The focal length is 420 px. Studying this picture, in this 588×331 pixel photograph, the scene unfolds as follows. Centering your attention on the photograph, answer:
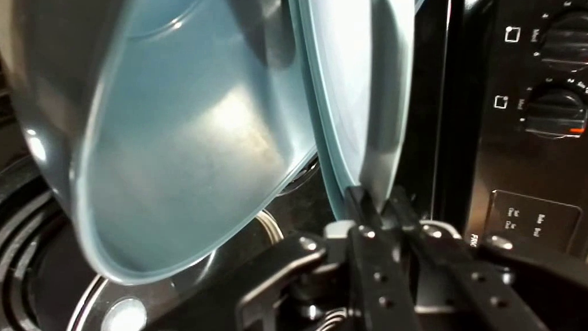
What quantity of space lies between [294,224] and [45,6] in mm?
477

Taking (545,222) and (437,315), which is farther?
(545,222)

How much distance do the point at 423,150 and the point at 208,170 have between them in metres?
0.39

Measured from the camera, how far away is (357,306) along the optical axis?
9.1cm

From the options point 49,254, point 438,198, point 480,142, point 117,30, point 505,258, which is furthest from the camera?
point 438,198

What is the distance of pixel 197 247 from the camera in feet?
0.85

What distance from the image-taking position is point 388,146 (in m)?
0.15

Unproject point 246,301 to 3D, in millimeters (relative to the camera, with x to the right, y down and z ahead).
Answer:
(-11, 31, 96)

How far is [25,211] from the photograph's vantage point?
30.2cm

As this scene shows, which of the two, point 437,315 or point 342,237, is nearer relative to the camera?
point 437,315

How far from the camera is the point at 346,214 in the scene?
151mm

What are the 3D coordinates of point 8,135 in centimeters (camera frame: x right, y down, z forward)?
(-18.8, -1.9, 28.2)

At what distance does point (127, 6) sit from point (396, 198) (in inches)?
4.41

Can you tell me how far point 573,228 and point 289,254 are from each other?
511mm

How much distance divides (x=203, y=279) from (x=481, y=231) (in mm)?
378

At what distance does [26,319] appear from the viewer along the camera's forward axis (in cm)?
32.0

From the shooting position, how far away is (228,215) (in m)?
0.29

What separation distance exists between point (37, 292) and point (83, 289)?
7.3cm

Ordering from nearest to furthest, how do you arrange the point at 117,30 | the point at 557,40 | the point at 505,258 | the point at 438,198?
the point at 117,30, the point at 505,258, the point at 557,40, the point at 438,198

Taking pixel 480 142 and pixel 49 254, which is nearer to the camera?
pixel 49 254

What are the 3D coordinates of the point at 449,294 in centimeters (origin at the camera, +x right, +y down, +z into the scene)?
(3.9, 3.3, 10.6)

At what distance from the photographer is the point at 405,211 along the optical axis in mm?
148

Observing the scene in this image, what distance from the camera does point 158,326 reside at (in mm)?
89
